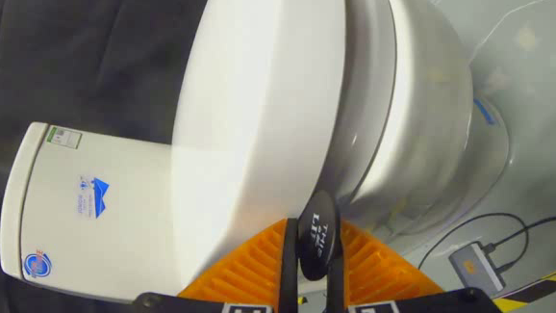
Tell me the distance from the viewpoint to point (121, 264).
Around 0.393 m.
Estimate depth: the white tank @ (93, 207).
0.442 m, roughly.
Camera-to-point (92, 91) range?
Roughly 0.882 m from the viewpoint.
